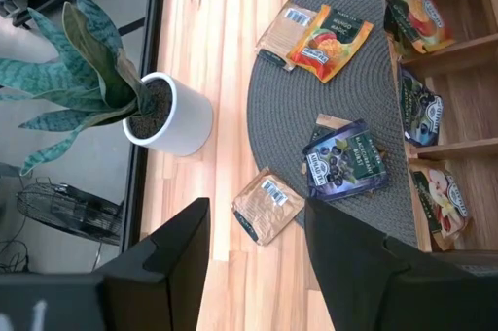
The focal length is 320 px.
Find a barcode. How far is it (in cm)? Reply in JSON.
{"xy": [278, 196], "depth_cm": 33.8}
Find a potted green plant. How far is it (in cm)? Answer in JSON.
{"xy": [89, 82], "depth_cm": 31.8}
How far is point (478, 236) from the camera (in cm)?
23.9
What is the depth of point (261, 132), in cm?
37.5
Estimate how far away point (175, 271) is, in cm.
6.3
